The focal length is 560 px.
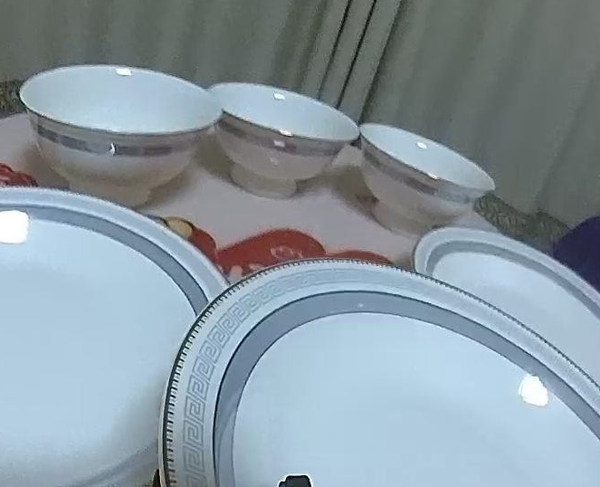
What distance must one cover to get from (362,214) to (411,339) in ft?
0.931

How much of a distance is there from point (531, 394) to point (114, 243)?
214 mm

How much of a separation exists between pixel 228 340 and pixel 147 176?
0.706 ft

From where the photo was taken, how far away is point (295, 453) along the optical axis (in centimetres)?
13.7

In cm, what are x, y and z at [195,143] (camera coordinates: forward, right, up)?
(33.7, -6.1, 6.1)

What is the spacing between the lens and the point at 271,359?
0.150 metres

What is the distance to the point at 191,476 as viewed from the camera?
103mm

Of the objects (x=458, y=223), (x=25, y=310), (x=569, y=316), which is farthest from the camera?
(x=458, y=223)

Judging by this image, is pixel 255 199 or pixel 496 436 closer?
pixel 496 436

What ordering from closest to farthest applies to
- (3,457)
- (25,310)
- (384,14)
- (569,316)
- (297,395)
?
(297,395)
(3,457)
(25,310)
(569,316)
(384,14)

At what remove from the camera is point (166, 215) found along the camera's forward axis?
0.367m

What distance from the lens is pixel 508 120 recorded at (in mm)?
1302

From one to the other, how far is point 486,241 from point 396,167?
0.090 meters

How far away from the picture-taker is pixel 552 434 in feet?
0.625

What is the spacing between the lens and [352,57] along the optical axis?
119.1 centimetres

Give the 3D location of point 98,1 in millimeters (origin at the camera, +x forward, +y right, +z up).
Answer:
(1134, -420, 555)

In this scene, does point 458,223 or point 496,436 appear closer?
point 496,436

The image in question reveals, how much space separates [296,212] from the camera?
1.411ft

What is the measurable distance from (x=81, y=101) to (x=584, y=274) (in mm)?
1253

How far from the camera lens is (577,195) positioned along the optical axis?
1.394 meters

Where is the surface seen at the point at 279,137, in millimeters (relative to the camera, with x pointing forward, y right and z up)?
(388, -13, 73)

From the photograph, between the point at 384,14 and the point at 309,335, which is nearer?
the point at 309,335

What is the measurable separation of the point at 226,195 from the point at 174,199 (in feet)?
0.146
